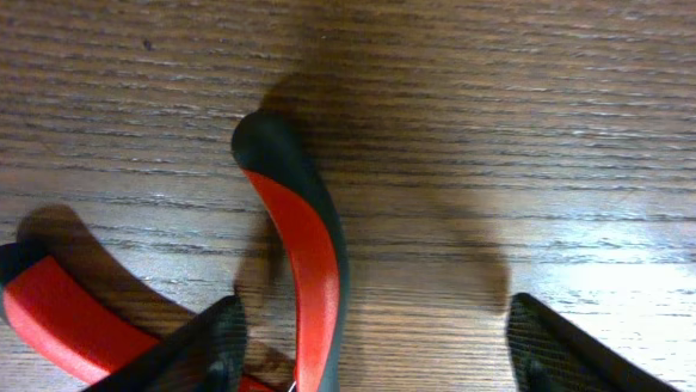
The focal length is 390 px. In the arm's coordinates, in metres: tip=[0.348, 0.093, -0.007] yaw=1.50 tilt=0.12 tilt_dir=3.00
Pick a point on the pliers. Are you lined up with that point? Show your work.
Pliers: at (72, 330)
Where the gripper would land: (375, 303)
Error right in the image ≈ -0.069 m
Error up in the image ≈ 0.000 m
Image right, in the arm's axes = (cos(yaw), sin(yaw)) = (cos(1.50), sin(1.50)) = (0.071, 0.997)
Image up, in the arm's axes = (-sin(yaw), cos(yaw)) = (-0.997, 0.071)
Move = error right * image right + error up * image up = -0.069 * (0.071, 0.997) + 0.000 * (-0.997, 0.071) = (-0.005, -0.069) m
Target = tip + move = (0.348, 0.093) + (-0.005, -0.069) = (0.343, 0.024) m
Length of the move = sqrt((-0.005)^2 + (-0.069)^2) = 0.069 m
Lined up (within 0.02 m)? 0.069 >= 0.02, so no
